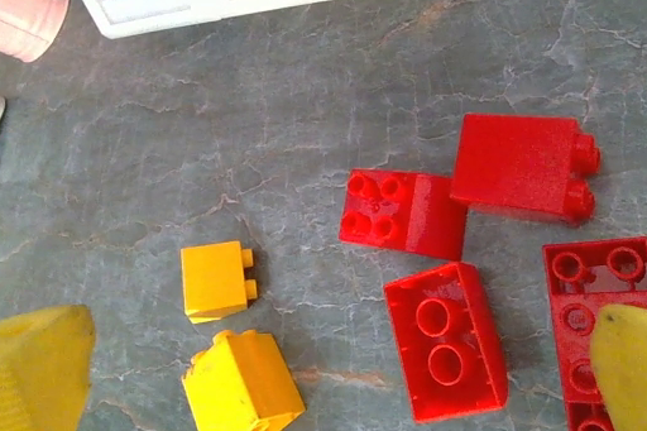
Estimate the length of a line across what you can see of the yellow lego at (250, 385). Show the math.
Actual size ≈ 4.3 cm
Edge pixels: (192, 411), (287, 369)
Size in pixels = √((287 − 192)² + (411 − 369)²) = 104 px
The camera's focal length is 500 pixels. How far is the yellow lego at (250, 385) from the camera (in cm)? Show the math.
Depth = focal length × actual size / size in pixels = 500 × 4.3 / 104 = 20.7 cm
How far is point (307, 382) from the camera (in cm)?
22.0
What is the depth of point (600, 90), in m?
0.187
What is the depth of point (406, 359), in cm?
17.6
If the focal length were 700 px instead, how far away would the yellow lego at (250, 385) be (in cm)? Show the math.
Depth = focal length × actual size / size in pixels = 700 × 4.3 / 104 = 28.9 cm
